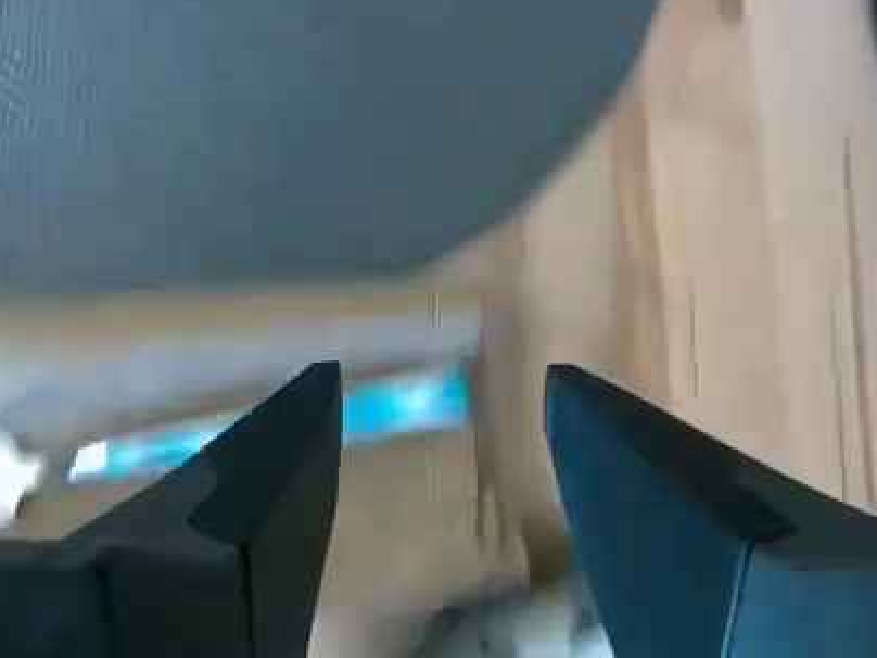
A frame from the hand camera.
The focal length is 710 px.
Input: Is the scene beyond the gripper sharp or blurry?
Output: The scene beyond the gripper is blurry.
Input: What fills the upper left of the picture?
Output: It is a large, smooth, dark grey-blue object with a rounded edge.
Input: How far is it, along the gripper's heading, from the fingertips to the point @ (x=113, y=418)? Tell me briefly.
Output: 108 millimeters ahead.
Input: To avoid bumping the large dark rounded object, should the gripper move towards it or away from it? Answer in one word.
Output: Away
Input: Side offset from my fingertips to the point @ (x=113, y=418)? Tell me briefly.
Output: Something like 100 millimeters to the left.
